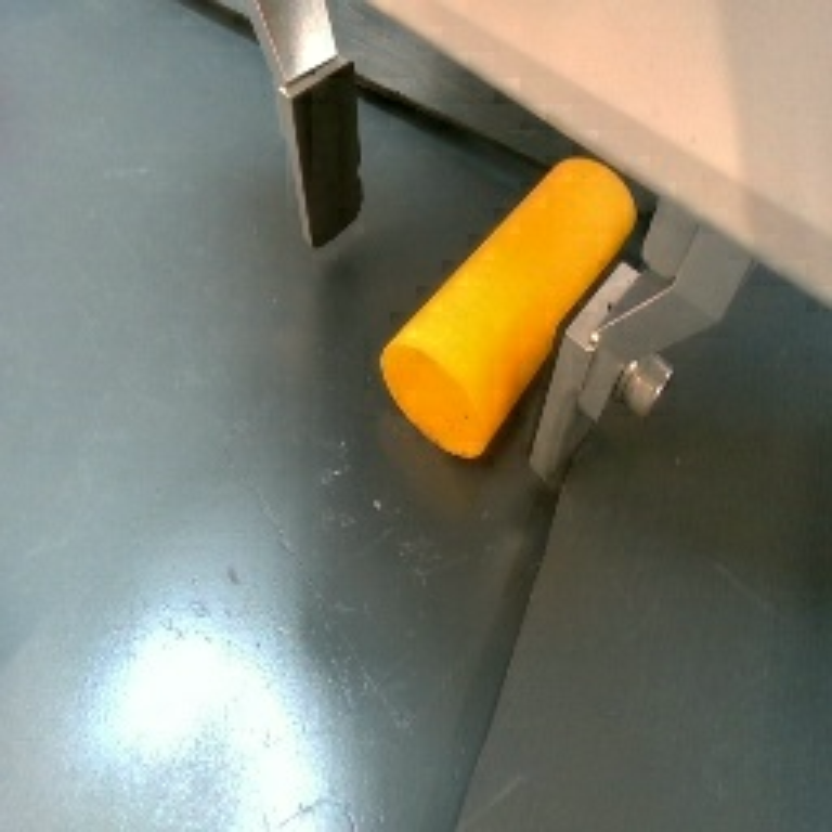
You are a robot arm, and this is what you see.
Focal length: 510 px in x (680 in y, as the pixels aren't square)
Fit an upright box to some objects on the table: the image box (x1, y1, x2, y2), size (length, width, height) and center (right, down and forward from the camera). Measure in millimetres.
1. orange cylinder: [380, 159, 637, 458]; [98, 32, 24]; [34, -28, 159] mm

